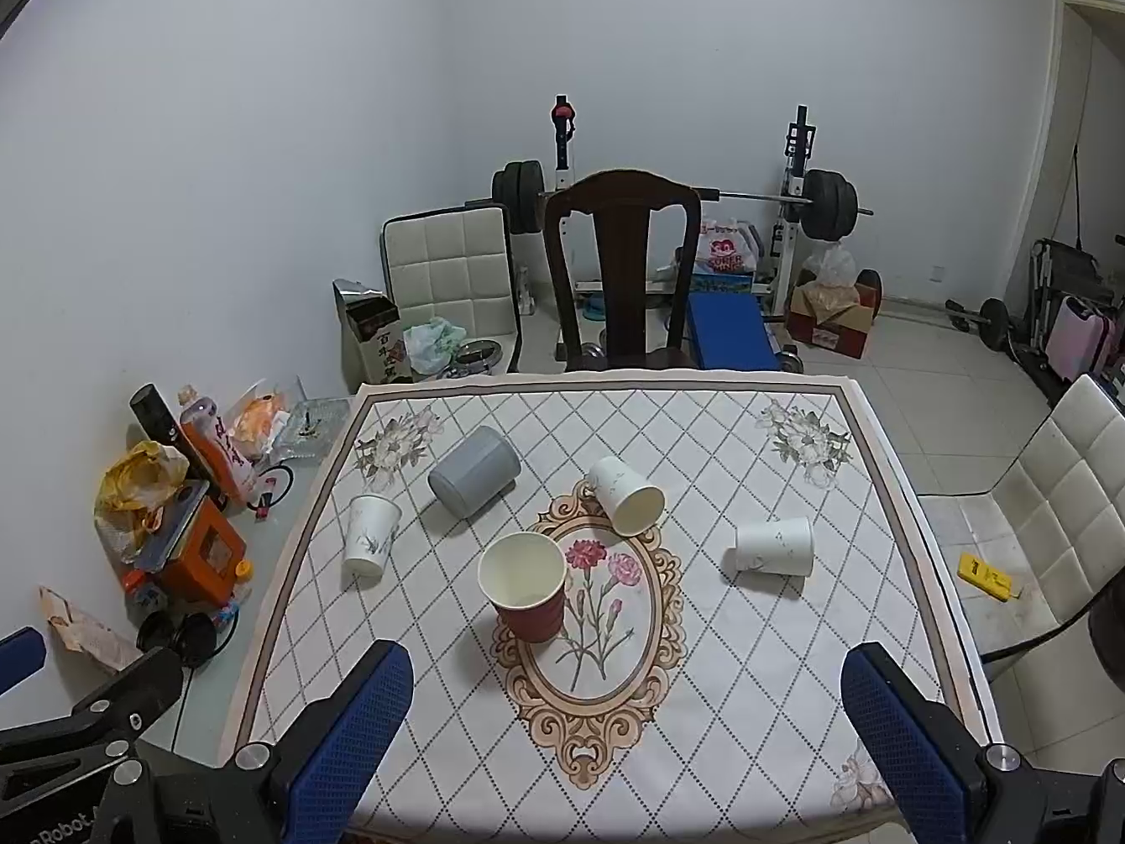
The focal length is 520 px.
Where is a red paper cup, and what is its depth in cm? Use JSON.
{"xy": [525, 569], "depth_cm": 49.7}
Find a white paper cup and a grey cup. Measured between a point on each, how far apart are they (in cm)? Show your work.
White paper cup: pixel (627, 497), depth ≈ 59.6 cm
Grey cup: pixel (483, 463), depth ≈ 63.3 cm
Gap across the image ≈ 18.6 cm
Depth gap = 63.3 - 59.6 = 3.7 cm
Distance = √(gap across the image² + depth gap²) = √(18.6² + 3.7²) = 19.0 cm
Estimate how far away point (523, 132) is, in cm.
184.1
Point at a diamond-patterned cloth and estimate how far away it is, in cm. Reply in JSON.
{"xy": [748, 755], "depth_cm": 45.8}
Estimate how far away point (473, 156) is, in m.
1.907
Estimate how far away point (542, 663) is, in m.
0.529
